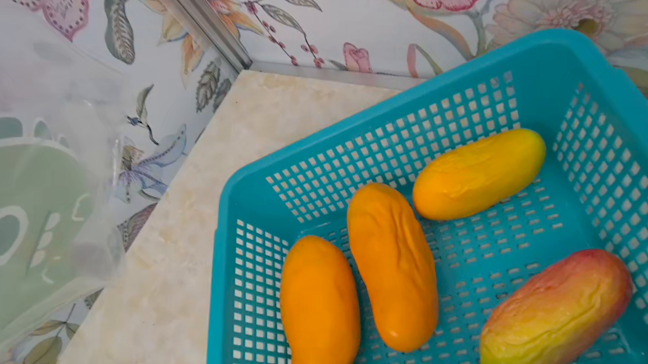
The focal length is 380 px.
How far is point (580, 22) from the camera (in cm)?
32.9
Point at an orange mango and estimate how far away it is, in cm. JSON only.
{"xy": [318, 294], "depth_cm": 34.5}
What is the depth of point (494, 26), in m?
0.378
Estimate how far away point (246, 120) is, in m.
0.621
